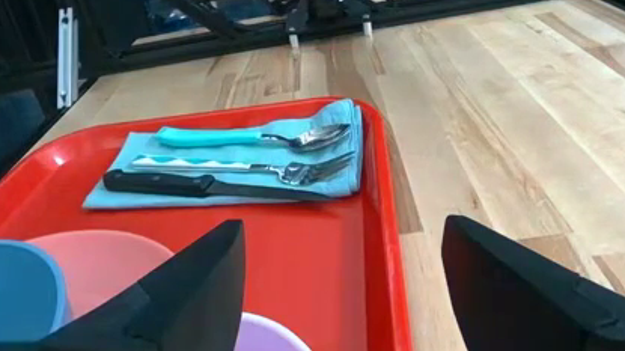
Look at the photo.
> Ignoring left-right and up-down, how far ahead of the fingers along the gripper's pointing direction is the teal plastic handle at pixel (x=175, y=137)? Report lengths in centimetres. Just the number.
35.0
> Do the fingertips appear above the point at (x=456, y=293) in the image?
yes
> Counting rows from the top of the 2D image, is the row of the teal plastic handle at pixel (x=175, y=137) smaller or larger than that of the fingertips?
smaller
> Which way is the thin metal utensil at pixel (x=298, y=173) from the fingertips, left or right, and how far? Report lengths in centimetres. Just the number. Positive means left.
+1.0
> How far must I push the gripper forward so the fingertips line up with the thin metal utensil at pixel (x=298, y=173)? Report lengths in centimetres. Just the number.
26.9
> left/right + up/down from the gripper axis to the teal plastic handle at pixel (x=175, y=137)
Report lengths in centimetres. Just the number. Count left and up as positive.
[+12.9, -9.7]
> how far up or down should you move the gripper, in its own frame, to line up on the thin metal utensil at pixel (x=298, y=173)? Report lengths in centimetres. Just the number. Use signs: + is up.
-10.0
